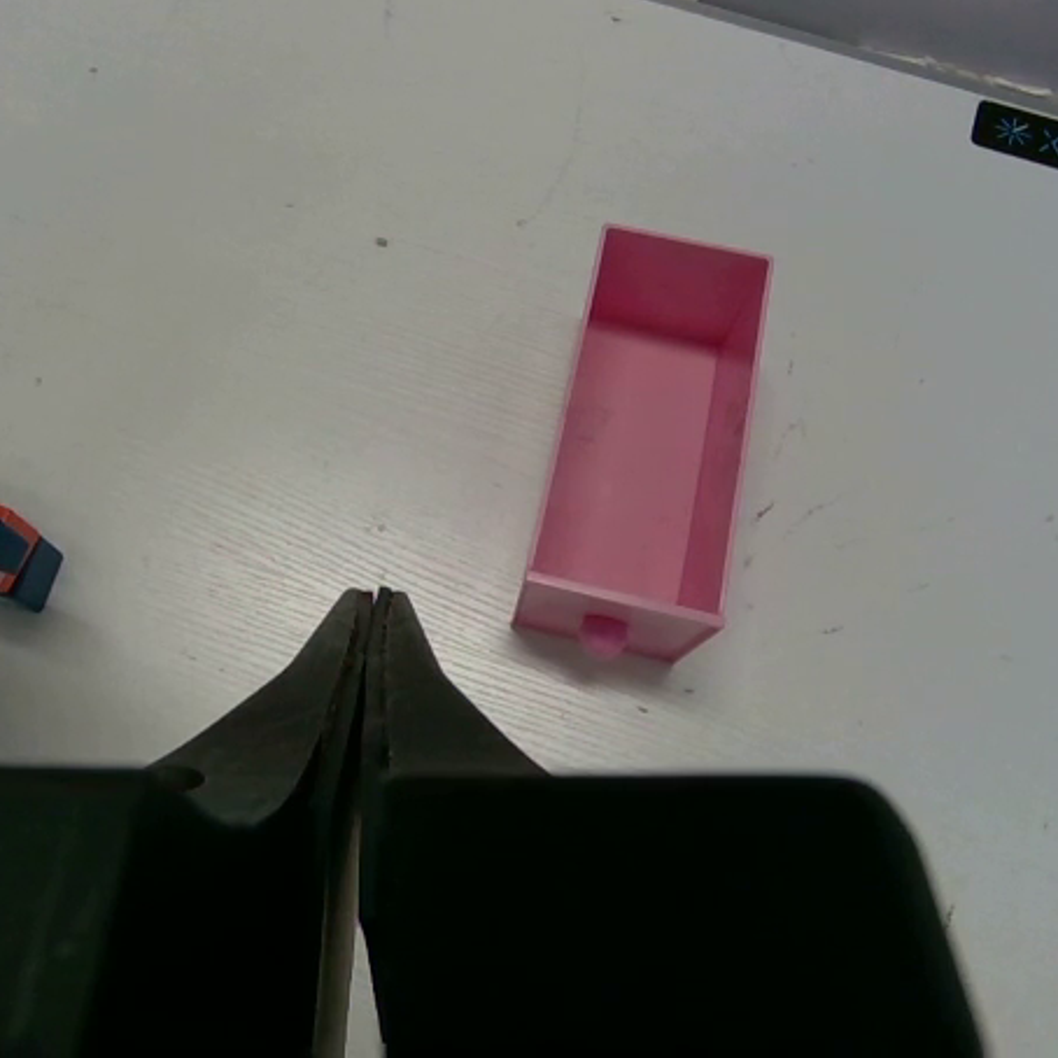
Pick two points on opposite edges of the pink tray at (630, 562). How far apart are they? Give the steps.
Real size ≈ 17.9 cm
Edge pixels: (611, 653), (706, 244)
Size in pixels = √((706 - 611)² + (653 - 244)²) = 420 px
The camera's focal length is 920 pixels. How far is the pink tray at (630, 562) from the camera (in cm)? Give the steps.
Depth = focal length × real size / size in pixels = 920 × 17.9 / 420 = 39.2 cm
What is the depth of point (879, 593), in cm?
40.7
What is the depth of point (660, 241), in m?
0.389
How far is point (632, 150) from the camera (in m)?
0.496
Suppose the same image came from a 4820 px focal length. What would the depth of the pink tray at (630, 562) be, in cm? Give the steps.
Depth = focal length × real size / size in pixels = 4820 × 17.9 / 420 = 205.4 cm
